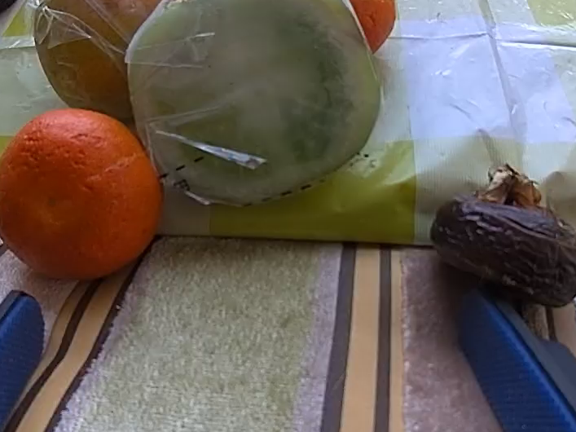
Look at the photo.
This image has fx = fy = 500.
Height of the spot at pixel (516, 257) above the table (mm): 20
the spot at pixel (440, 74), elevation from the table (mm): 0
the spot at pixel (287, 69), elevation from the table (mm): 33
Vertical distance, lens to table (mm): 118
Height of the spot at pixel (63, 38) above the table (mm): 35
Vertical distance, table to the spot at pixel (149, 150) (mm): 23
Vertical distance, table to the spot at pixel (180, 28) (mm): 43
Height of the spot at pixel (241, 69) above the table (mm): 35
